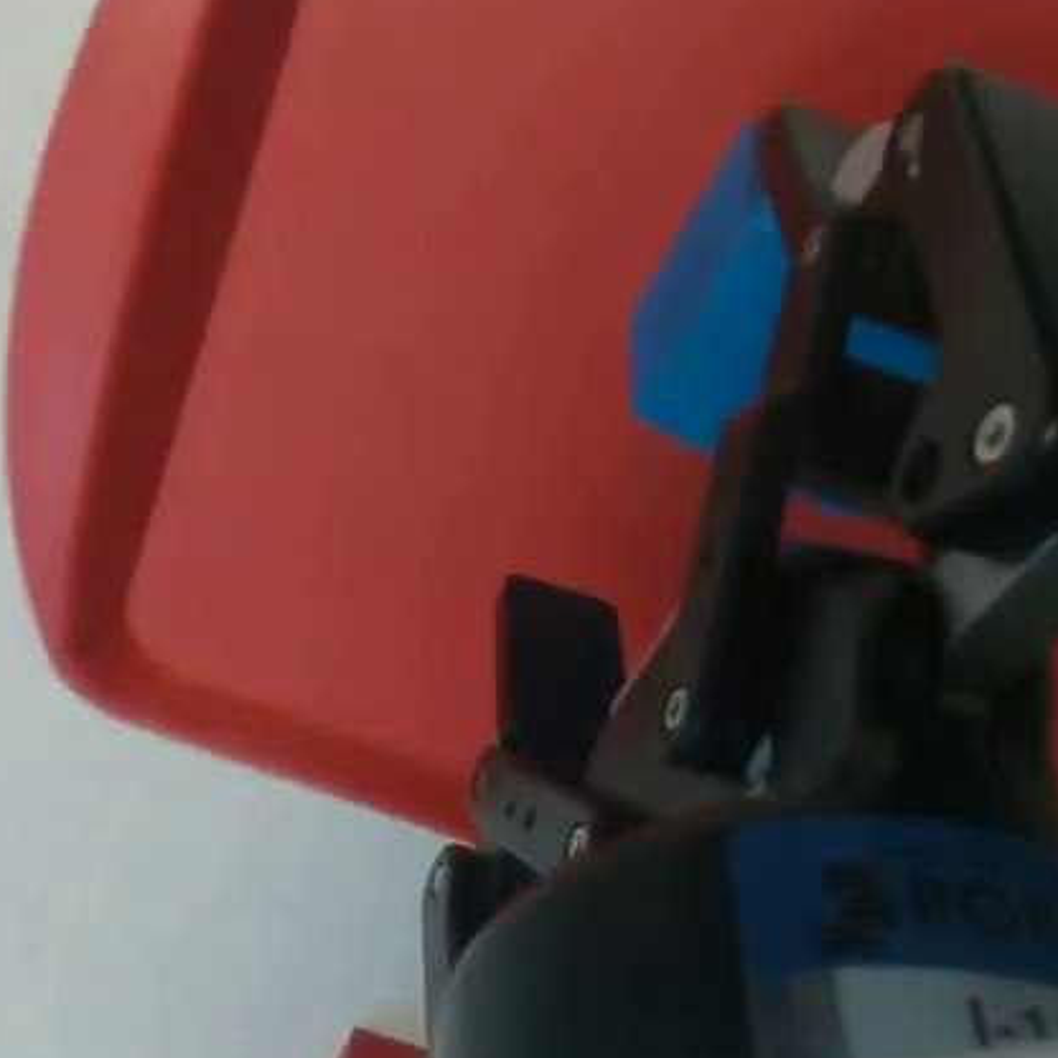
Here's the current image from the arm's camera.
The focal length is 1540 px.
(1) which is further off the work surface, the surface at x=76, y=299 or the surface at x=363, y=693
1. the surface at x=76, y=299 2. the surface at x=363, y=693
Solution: 1. the surface at x=76, y=299
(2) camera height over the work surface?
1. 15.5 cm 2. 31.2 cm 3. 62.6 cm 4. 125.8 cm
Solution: 2. 31.2 cm
